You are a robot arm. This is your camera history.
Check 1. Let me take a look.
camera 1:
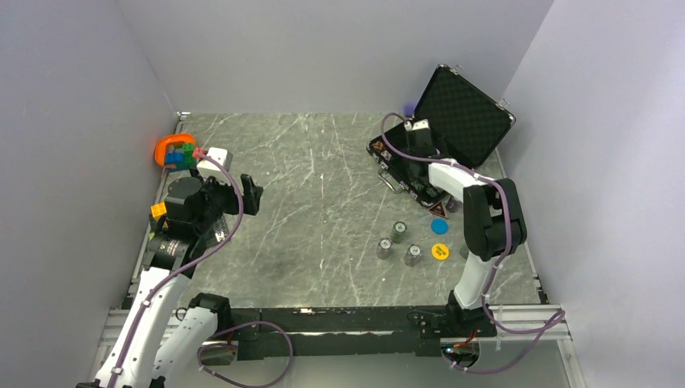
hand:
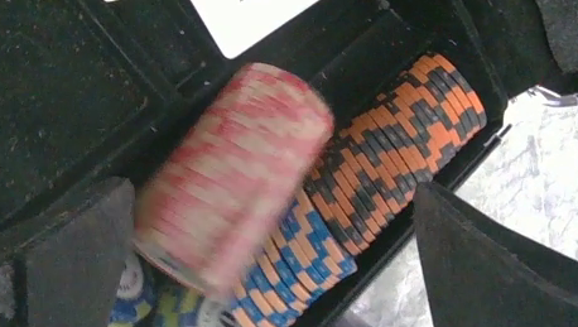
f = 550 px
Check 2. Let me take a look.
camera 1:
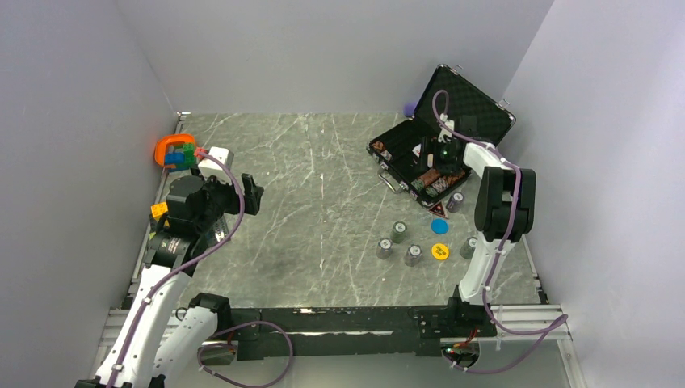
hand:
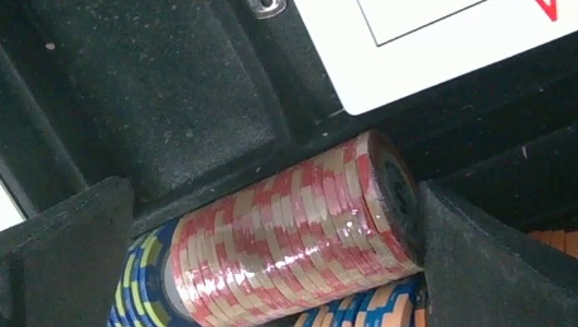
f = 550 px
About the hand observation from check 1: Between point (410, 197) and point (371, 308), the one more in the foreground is point (410, 197).
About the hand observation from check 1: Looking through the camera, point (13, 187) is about 175 mm away.
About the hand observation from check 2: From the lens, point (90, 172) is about 188 mm away.
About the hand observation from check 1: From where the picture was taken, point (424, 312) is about 284 mm away.
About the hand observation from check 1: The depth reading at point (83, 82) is 178 mm.
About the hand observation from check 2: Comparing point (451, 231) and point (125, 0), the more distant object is point (125, 0).
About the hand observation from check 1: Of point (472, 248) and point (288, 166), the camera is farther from point (288, 166).
